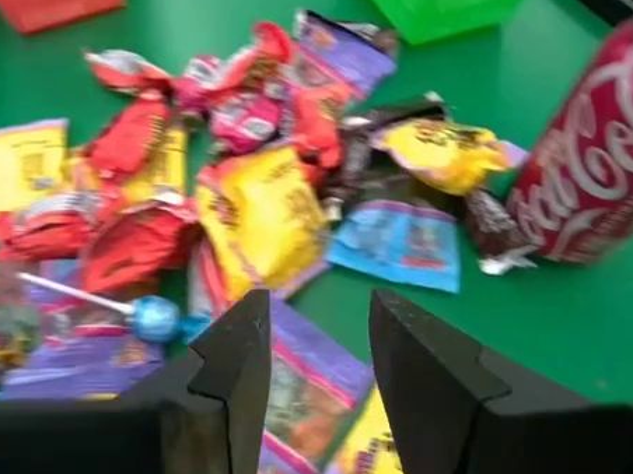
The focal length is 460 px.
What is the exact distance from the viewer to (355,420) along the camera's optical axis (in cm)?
21.2

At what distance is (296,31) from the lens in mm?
362

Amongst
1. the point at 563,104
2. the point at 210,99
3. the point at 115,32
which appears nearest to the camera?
the point at 563,104

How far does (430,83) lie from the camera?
13.39 inches

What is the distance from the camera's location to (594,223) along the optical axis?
22.6 centimetres

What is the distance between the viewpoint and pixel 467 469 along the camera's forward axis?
65 millimetres

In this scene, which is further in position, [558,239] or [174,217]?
[558,239]

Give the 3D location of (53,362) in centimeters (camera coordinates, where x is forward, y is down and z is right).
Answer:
(18.6, 5.5, -11.4)

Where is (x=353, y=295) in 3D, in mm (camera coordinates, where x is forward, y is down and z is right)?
(246, 32, 19)

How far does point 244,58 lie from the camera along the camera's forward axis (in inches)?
11.79

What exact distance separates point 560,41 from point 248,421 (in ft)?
1.330

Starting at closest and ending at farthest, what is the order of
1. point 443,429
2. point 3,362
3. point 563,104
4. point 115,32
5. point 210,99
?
point 443,429 → point 3,362 → point 563,104 → point 210,99 → point 115,32

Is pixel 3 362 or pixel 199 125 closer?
pixel 3 362

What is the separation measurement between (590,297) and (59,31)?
426 mm

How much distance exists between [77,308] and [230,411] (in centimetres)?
17.8

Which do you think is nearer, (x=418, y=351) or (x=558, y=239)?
(x=418, y=351)

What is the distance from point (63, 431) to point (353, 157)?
0.797ft

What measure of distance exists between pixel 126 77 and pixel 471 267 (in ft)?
0.856

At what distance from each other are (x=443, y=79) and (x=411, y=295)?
18.1cm

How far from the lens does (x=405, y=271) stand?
0.252m

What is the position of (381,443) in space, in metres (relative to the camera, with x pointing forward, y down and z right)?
(0.205, 0.093, 0.029)

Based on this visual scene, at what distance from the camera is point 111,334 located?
20.6 centimetres

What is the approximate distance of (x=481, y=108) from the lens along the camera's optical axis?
0.327m
